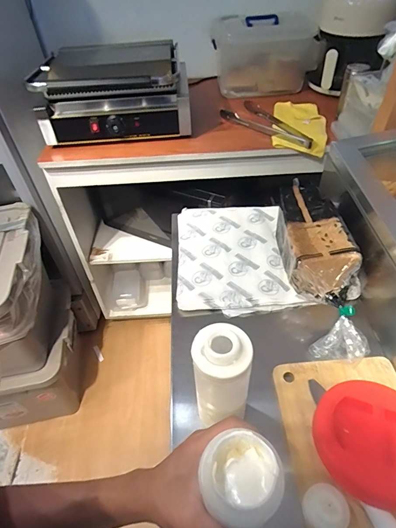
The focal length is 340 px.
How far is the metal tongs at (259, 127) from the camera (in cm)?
104.2
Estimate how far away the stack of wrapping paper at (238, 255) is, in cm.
77.7
